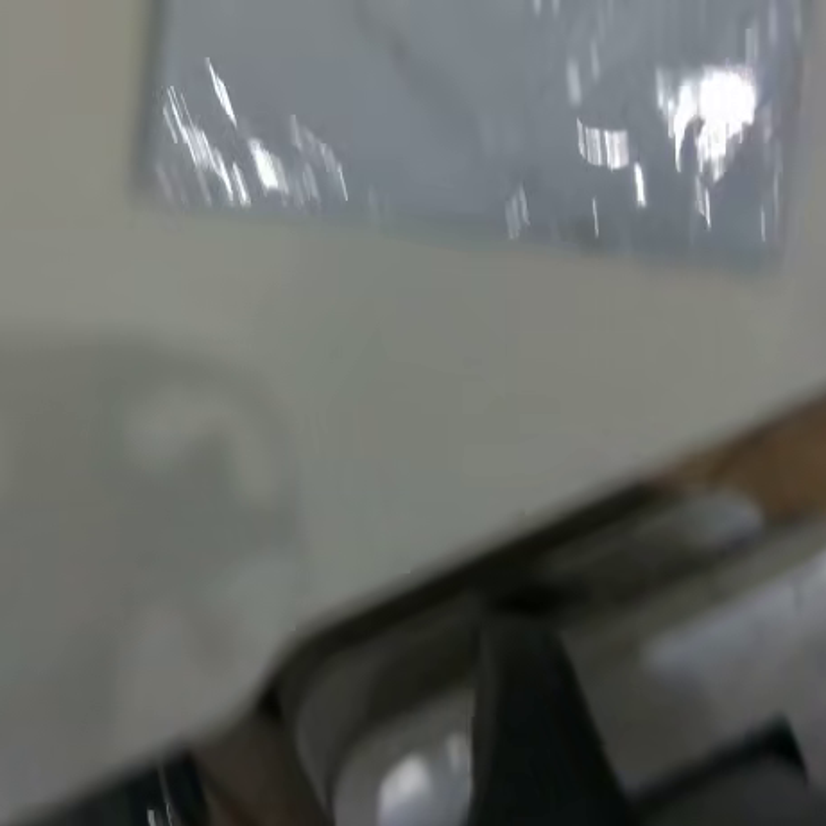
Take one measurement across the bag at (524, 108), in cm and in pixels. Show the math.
Actual span ≈ 32.9 cm
Edge pixels: (145, 71), (794, 136)
Span in pixels = √((794 - 145)² + (136 - 71)²) = 652 px
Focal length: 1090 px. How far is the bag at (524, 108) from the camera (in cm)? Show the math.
Distance from the camera = focal length · actual span / span in pixels = 1090 · 32.9 / 652 = 55.0 cm
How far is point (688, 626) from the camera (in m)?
0.923
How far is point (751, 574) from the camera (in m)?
0.947
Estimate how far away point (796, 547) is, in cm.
95.8
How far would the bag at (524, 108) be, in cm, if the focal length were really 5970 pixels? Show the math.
Distance from the camera = focal length · actual span / span in pixels = 5970 · 32.9 / 652 = 301.2 cm
